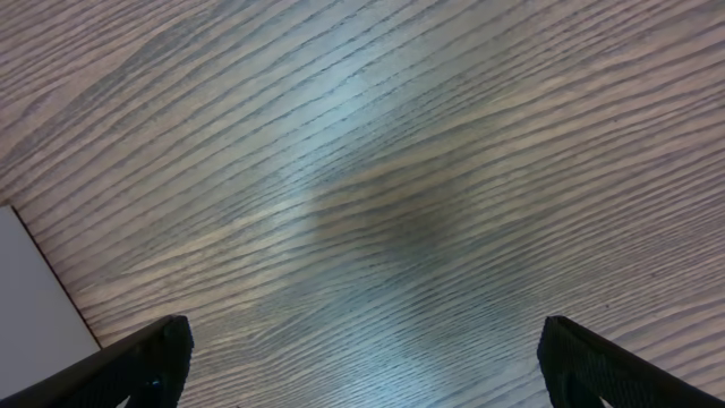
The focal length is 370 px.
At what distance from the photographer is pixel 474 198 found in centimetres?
22.4

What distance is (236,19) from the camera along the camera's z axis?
0.211m

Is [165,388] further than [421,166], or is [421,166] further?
[421,166]

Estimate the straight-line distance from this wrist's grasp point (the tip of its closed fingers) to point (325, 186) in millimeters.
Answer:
140

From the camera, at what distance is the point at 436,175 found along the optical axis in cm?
22.3

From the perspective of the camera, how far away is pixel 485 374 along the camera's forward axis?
0.244 meters

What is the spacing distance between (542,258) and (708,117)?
0.406 ft

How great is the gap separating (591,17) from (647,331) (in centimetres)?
19.8

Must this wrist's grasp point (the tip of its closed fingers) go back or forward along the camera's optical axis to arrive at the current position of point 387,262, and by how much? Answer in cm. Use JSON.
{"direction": "forward", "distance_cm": 13.8}

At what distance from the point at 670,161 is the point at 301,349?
0.256m

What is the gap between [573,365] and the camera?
0.260 ft

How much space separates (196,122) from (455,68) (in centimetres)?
15.8

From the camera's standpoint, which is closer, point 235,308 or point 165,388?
point 165,388

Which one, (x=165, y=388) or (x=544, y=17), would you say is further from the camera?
(x=544, y=17)

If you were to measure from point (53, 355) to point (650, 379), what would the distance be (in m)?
0.284

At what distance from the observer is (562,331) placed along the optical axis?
0.084 m

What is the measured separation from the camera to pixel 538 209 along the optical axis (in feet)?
0.734

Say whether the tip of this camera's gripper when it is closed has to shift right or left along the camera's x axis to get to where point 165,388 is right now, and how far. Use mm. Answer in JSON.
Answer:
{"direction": "left", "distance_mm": 45}

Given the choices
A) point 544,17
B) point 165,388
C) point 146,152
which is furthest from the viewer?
point 146,152

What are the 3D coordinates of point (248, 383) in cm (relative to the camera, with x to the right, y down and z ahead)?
(-7.6, 12.4, 25.0)

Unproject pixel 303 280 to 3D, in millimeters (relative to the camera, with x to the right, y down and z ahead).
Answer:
(-36, 50, 237)

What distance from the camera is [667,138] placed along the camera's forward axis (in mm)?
214

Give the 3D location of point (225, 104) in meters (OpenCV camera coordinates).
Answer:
(-0.080, -0.059, 0.220)

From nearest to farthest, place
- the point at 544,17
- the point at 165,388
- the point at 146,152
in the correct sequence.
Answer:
the point at 165,388 → the point at 544,17 → the point at 146,152

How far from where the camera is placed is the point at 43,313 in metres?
0.222

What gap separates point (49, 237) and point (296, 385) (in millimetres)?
190

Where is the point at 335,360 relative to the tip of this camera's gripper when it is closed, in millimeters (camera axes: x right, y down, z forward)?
(-15, 71, 150)
